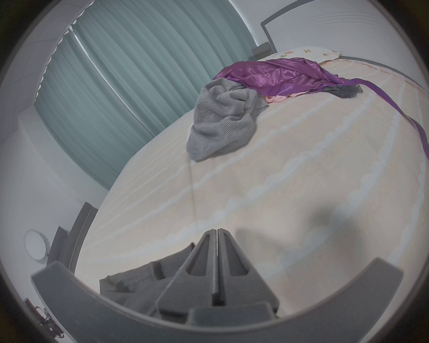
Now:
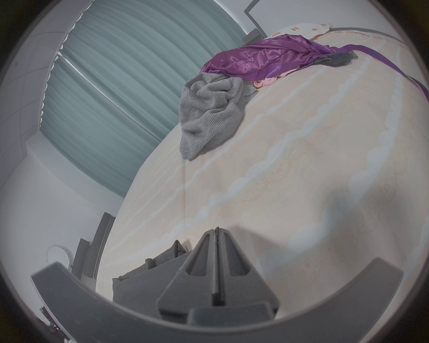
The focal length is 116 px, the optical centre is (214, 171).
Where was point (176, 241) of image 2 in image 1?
[192, 244]
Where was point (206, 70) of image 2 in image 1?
[225, 76]
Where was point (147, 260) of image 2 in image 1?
[151, 263]
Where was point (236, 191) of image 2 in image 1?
[255, 197]
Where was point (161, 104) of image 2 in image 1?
[161, 99]
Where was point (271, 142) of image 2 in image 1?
[286, 157]
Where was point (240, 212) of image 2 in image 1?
[261, 216]
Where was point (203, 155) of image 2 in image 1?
[214, 159]
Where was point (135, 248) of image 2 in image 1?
[129, 247]
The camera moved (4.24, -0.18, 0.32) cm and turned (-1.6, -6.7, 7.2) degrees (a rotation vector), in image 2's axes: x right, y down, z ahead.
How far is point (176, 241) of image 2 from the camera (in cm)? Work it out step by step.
Match in image 1: (192, 244)
Lens distortion: too large to triangulate
Depth: about 11.6 cm
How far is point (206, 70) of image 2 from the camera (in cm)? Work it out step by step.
Match in image 1: (225, 76)
Lens distortion: too large to triangulate
Depth: about 22.7 cm
